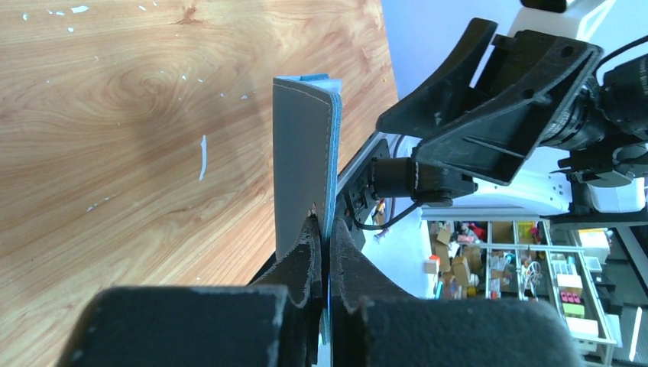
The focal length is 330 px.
For the spot at pixel (590, 207) versus the spot at pixel (50, 226), the deeper object is the spot at pixel (590, 207).
Going straight from the spot at pixel (50, 226) to the spot at pixel (135, 121) covers 2.8 inches.
Out of the spot at pixel (120, 274) and the spot at pixel (505, 270), the one further from the camera is the spot at pixel (505, 270).
Depth-wise, the spot at pixel (339, 173) exceeds the spot at pixel (193, 171) by 9.0 inches.
Measured from the camera, the spot at pixel (135, 121) is 7.7 inches away.
